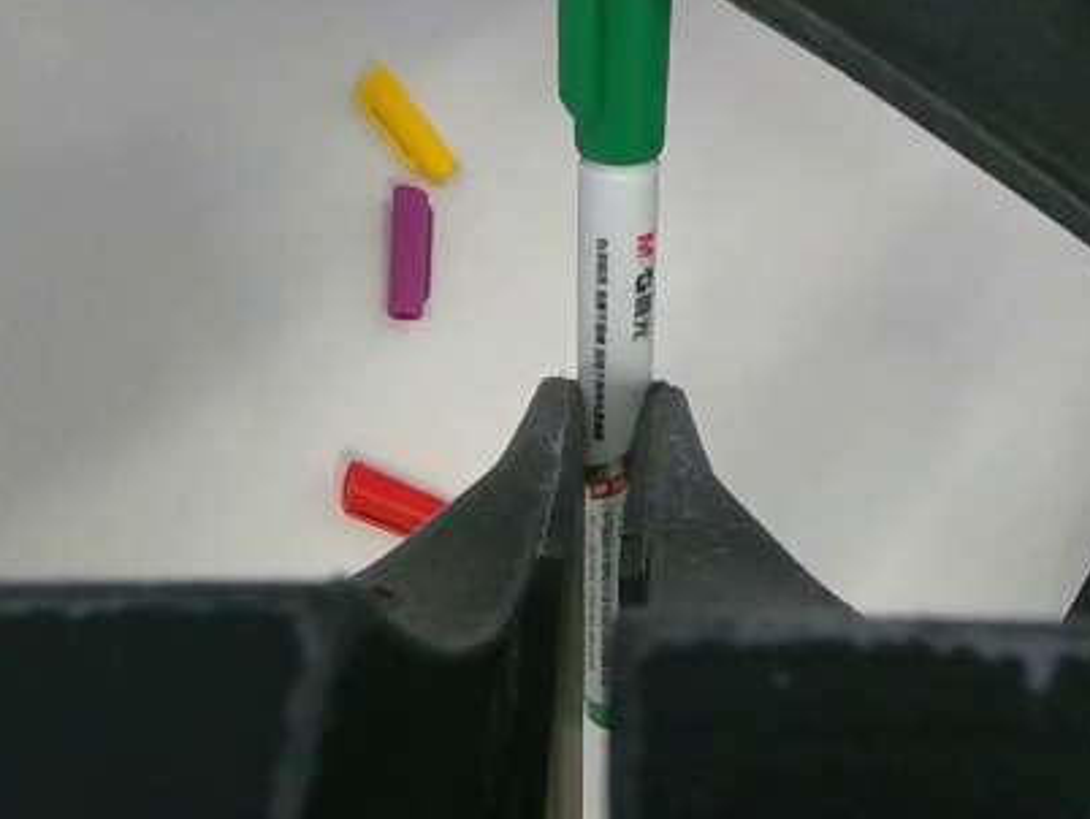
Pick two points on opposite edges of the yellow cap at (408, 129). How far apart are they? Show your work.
Actual span ~ 4.0 cm
Edges: (367, 79), (448, 177)
Apparent span = sqrt((448 - 367)**2 + (177 - 79)**2) = 127 px
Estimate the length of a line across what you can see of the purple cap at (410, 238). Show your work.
Actual span ~ 4.2 cm
Edges: (407, 319), (413, 189)
Apparent span = sqrt((413 - 407)**2 + (319 - 189)**2) = 130 px
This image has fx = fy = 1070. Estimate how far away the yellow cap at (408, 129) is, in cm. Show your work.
Depth = focal length * actual span / apparent span = 1070 * 4.0 / 127 = 33.7 cm
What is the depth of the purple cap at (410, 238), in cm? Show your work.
Depth = focal length * actual span / apparent span = 1070 * 4.2 / 130 = 34.6 cm
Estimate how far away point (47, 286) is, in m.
0.277
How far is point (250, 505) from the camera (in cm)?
28.9
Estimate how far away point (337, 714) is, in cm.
3.6
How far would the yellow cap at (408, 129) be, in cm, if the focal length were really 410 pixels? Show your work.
Depth = focal length * actual span / apparent span = 410 * 4.0 / 127 = 12.9 cm
